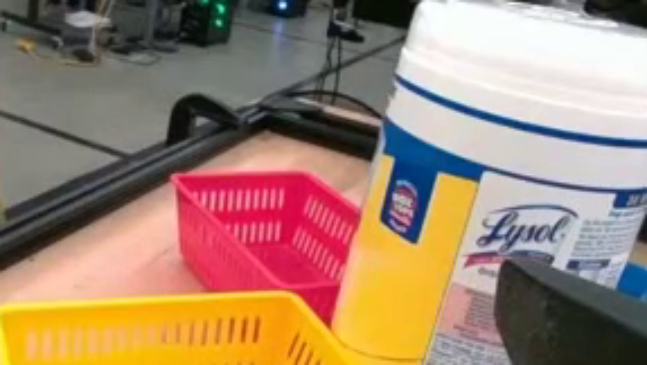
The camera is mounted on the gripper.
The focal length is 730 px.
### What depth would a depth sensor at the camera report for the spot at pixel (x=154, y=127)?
259.8 cm

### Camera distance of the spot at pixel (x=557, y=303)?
10.0 cm

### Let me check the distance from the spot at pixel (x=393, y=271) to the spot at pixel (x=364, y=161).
50.1 cm

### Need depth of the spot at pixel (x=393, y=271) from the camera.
29.4 cm

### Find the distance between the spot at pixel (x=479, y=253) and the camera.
27.9 cm

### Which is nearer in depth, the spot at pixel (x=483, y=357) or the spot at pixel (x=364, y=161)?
the spot at pixel (x=483, y=357)

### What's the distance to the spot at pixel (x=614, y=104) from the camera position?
25.5 cm

